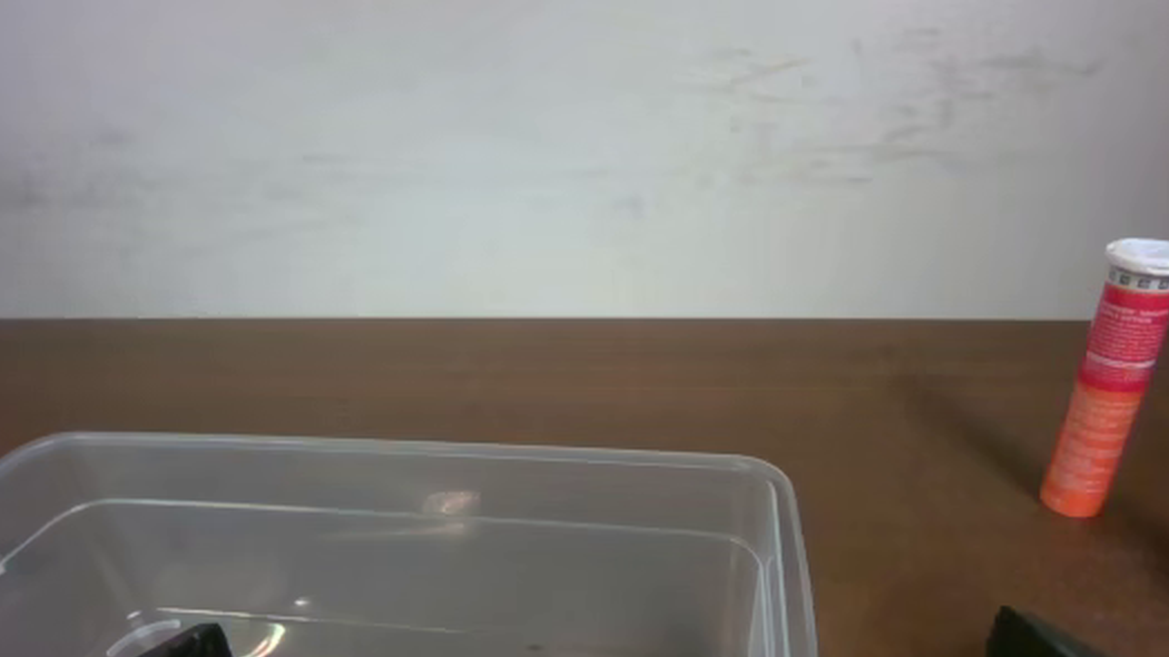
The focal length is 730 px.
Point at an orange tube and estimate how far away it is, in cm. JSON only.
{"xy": [1154, 263], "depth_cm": 30.1}
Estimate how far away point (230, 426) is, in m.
0.516
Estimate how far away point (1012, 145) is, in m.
0.516
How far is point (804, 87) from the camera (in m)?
0.522
